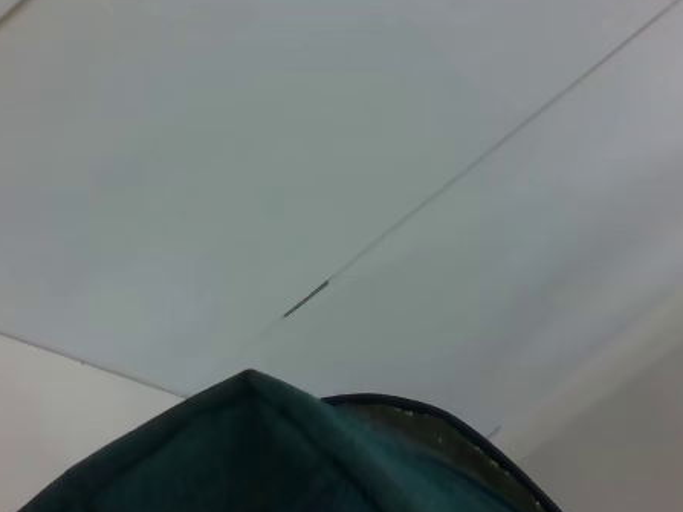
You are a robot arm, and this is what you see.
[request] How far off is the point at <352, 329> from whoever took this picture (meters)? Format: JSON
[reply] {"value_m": 0.790}
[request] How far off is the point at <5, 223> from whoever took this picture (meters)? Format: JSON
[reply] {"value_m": 0.448}
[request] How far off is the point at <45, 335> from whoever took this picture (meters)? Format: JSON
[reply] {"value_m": 0.543}
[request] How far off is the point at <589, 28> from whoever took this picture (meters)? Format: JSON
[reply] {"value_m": 0.614}
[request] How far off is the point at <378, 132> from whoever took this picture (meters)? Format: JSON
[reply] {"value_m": 0.568}
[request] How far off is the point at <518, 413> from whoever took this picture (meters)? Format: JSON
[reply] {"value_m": 1.365}
